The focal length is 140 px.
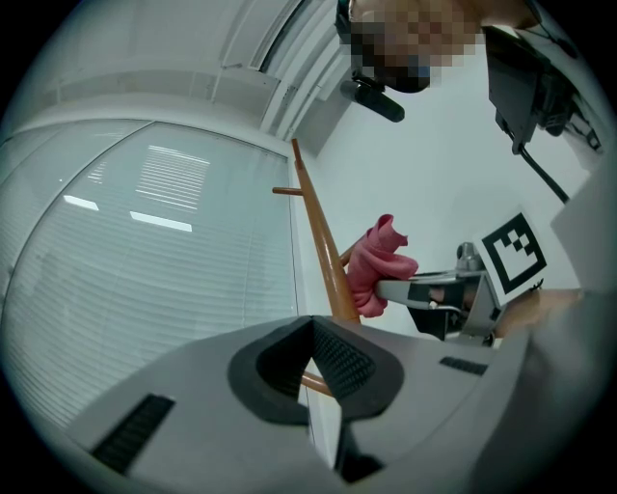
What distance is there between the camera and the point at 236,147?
73.4cm

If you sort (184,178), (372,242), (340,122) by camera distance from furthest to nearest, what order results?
1. (340,122)
2. (184,178)
3. (372,242)

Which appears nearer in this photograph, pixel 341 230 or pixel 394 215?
pixel 394 215

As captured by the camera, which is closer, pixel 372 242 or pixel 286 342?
pixel 286 342

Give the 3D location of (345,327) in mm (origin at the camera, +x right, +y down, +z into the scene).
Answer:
(23, 52, 85)

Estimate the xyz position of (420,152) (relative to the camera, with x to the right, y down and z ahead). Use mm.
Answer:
(465, -391, 460)

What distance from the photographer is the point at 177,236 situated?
1.147ft

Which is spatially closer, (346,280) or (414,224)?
(346,280)

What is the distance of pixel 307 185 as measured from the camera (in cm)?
33.4

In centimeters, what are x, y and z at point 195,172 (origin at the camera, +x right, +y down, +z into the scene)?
(-49.2, -31.8, 49.0)

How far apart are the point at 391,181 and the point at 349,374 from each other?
707 mm

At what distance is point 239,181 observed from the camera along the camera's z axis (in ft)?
1.955

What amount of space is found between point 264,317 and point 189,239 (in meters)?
0.324

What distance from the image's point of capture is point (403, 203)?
506 mm

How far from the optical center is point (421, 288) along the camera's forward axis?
119 mm

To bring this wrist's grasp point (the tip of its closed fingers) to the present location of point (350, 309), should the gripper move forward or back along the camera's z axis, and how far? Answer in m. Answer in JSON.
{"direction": "forward", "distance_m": 0.052}

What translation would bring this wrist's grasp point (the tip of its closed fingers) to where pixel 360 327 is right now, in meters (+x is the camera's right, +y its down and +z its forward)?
(0.025, -0.001, -0.026)

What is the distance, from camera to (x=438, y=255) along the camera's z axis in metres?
0.370

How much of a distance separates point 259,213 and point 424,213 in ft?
2.038

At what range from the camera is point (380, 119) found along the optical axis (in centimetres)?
67.8

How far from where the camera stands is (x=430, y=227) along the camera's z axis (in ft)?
1.331

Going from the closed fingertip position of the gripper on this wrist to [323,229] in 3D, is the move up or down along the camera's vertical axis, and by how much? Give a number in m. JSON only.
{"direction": "up", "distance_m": 0.082}

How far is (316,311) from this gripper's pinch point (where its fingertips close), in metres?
0.355

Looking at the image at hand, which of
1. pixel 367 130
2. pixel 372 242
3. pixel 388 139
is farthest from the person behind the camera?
pixel 367 130

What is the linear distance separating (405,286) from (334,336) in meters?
0.106

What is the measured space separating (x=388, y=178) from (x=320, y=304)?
0.611 m

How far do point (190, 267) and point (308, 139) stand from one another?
6.002 feet
